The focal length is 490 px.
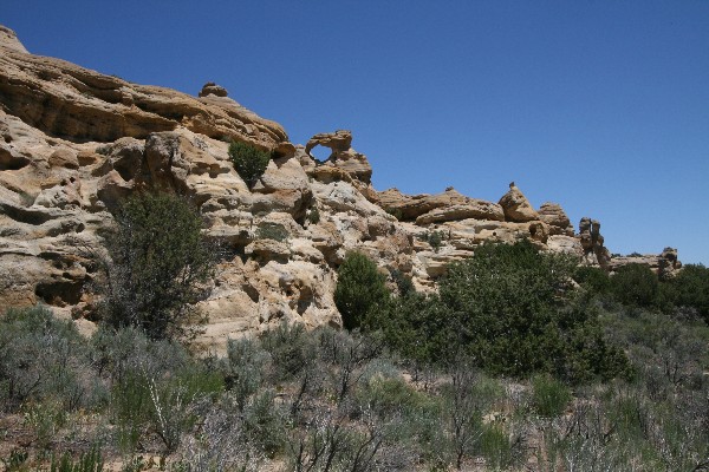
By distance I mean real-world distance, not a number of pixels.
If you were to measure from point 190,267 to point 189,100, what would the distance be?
31.6 feet

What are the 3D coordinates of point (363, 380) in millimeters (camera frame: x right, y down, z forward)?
(150, 2458, 8312)

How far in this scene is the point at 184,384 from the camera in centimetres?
632

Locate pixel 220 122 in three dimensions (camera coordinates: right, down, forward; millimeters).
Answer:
(-5551, -4720, 20266)

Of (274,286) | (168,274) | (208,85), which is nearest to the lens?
(168,274)

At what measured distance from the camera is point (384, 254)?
23172 mm

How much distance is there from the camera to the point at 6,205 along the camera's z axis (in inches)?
488

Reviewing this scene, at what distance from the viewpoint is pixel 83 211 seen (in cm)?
1386

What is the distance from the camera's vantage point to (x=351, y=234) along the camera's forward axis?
22.1m

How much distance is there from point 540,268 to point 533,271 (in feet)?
7.92

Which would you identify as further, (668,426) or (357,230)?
(357,230)

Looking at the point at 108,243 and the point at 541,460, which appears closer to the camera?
the point at 541,460

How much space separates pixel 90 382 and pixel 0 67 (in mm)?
12972

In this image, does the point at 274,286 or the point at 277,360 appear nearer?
the point at 277,360

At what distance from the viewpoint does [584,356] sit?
11.0 m

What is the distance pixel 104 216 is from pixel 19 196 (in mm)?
2077

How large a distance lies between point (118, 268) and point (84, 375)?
5422 millimetres

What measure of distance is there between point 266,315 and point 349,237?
904cm

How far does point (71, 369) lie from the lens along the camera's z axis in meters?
7.00

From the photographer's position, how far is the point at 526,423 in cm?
664

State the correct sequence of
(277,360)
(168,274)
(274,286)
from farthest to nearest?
(274,286) > (168,274) > (277,360)

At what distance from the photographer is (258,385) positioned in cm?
703

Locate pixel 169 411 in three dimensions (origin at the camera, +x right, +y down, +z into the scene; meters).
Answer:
(-1.89, 1.79, 4.99)
